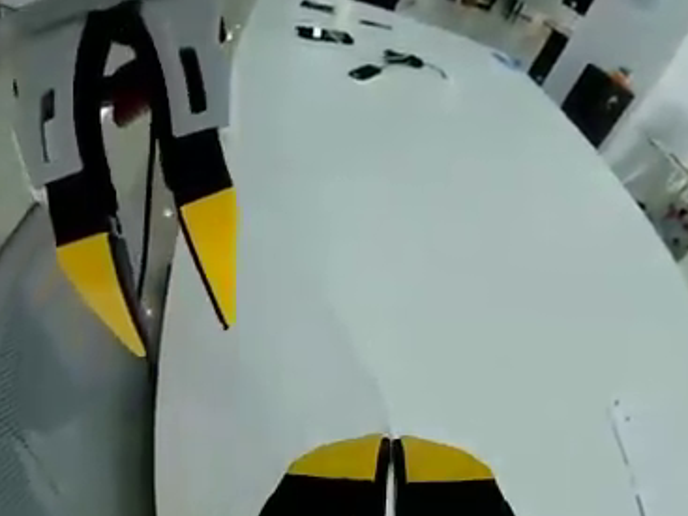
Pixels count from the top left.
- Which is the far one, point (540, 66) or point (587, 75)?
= point (540, 66)
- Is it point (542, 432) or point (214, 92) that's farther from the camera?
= point (542, 432)
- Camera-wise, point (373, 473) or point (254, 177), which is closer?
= point (373, 473)
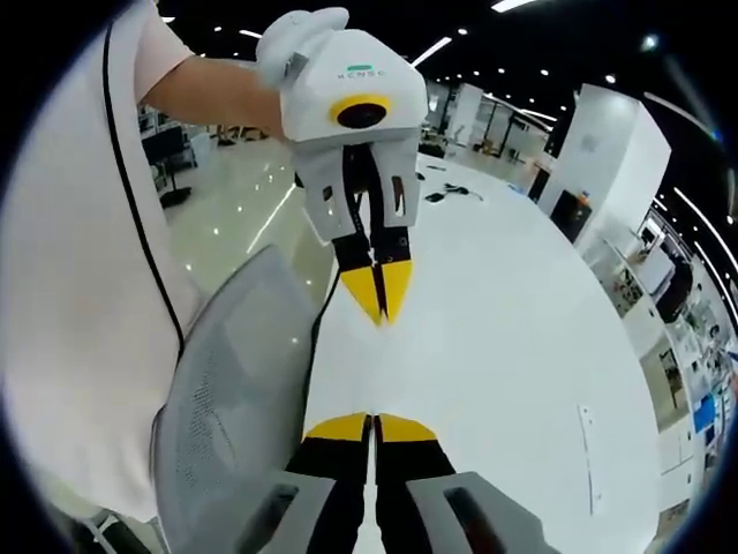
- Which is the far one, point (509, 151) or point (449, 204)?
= point (509, 151)
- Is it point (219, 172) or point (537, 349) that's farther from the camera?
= point (219, 172)
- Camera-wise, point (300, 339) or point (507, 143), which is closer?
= point (300, 339)
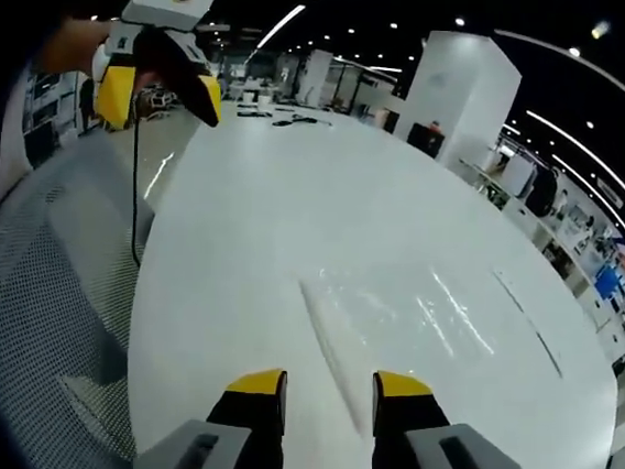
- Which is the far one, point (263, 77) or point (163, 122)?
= point (263, 77)
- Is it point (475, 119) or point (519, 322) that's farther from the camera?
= point (475, 119)
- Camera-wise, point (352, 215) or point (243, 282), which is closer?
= point (243, 282)
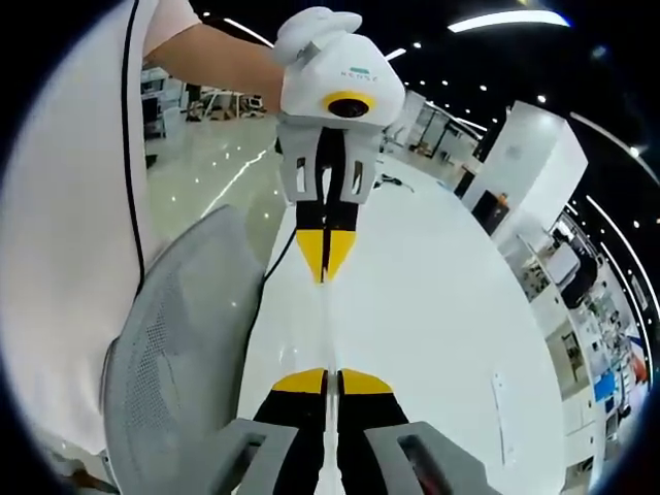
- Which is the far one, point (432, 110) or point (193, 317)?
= point (432, 110)
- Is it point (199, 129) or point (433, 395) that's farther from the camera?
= point (199, 129)
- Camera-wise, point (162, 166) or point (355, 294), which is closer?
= point (355, 294)
